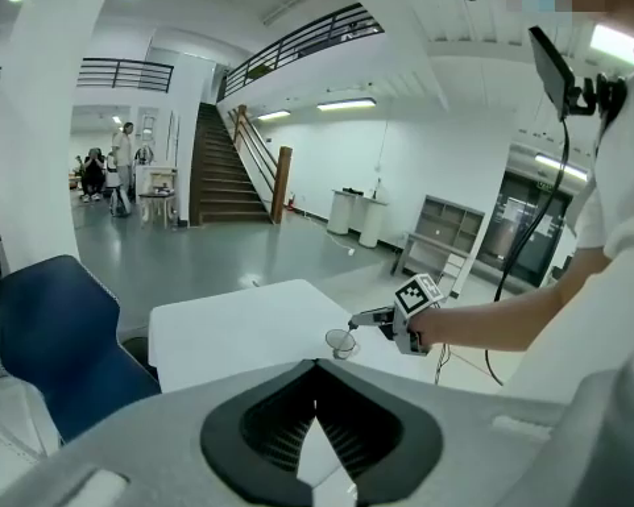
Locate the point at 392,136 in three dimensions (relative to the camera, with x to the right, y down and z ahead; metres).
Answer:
(1.286, -2.041, 3.063)

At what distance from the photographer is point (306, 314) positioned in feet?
2.25

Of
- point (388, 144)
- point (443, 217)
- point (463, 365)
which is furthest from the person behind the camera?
point (388, 144)

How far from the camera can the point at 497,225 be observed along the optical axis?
12.659 ft

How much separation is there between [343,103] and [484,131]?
87.68 inches

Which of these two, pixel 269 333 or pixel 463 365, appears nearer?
pixel 269 333

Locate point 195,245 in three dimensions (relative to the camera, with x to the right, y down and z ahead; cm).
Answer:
(-130.9, -9.5, 196.7)

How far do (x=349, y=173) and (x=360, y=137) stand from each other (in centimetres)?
71.7

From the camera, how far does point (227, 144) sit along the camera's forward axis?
4.11m

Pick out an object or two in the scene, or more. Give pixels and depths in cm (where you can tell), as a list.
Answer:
- distant cup (342, 344): 46.1 cm
- chair (59, 336)

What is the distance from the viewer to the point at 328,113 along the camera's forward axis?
12.750 feet

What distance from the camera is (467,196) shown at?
7.983 ft

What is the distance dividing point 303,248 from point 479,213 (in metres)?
2.42

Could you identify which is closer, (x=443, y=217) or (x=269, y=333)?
(x=269, y=333)

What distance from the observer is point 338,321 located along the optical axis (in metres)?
0.68

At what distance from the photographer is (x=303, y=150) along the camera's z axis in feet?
14.75

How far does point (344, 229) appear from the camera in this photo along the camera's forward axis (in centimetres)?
359.6

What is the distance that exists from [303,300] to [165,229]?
94.72 inches
